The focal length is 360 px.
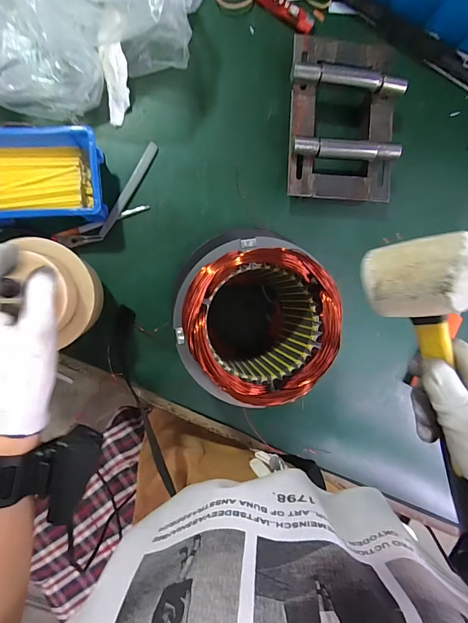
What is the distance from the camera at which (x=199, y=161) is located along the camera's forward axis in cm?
46.8

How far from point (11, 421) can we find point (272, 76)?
48.5 centimetres

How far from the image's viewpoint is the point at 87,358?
458mm

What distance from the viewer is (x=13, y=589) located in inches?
10.50

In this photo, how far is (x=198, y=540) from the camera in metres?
0.218

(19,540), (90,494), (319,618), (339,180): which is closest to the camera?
(319,618)

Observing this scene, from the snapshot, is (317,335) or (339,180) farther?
(339,180)

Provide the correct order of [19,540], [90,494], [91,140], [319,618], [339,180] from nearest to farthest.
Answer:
1. [319,618]
2. [19,540]
3. [91,140]
4. [339,180]
5. [90,494]

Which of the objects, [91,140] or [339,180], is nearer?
[91,140]

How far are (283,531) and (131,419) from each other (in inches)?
24.85

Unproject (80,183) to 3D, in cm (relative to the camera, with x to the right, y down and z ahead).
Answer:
(-18.0, -15.1, 41.9)

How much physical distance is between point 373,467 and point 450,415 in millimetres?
305

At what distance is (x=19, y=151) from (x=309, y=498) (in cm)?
47.0

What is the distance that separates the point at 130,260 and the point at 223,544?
1.140 feet

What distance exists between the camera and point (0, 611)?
0.841 ft

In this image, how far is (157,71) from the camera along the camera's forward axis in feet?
1.462

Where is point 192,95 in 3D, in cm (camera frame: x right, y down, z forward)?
(-5.4, -28.1, 46.1)

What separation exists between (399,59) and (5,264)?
1.731 feet

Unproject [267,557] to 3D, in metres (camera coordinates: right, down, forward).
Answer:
(0.019, 0.139, 0.203)

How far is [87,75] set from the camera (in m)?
0.410

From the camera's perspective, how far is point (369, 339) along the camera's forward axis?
48.7cm

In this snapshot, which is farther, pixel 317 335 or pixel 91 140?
pixel 91 140

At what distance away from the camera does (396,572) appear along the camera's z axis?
203 millimetres
